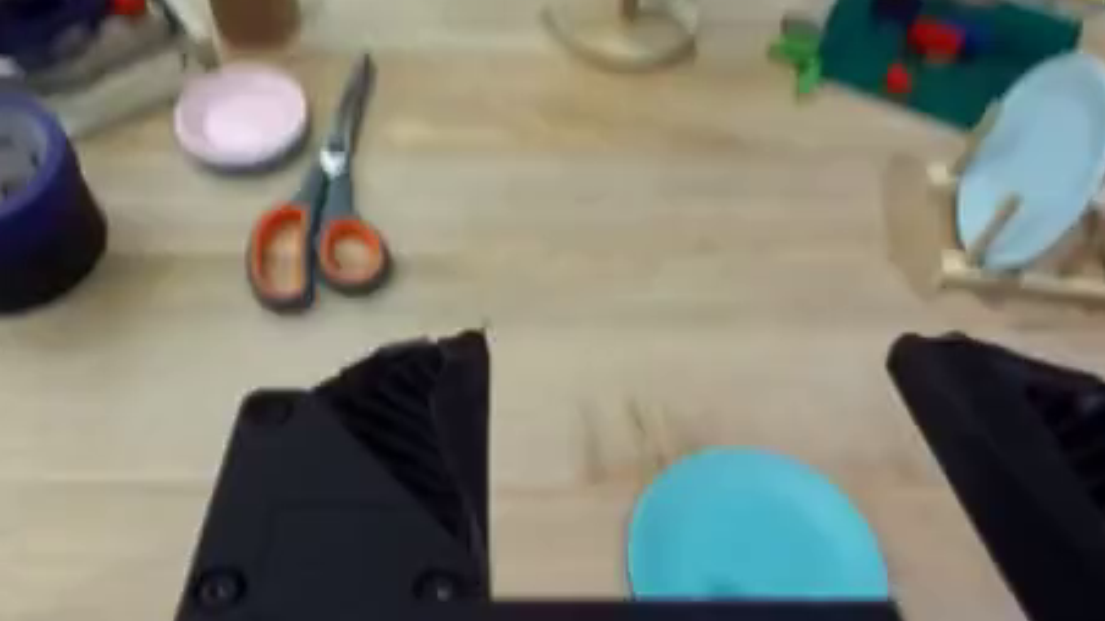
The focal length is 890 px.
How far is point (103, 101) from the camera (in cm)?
55.6
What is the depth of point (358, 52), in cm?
60.8
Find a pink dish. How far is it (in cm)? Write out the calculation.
Location: (243, 103)
Endpoints: (174, 117), (306, 117)
Size in pixels = 306 − 174 = 132 px
True size ≈ 7.9 cm
Distance from the camera = focal length × true size / size in pixels = 890 × 7.9 / 132 = 53.3 cm
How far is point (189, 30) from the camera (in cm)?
56.0
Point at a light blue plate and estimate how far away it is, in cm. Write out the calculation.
Location: (1042, 157)
Endpoints: (987, 265), (1096, 58)
Size in pixels = √((1096 − 987)² + (265 − 58)²) = 234 px
True size ≈ 11.2 cm
Distance from the camera = focal length × true size / size in pixels = 890 × 11.2 / 234 = 42.6 cm
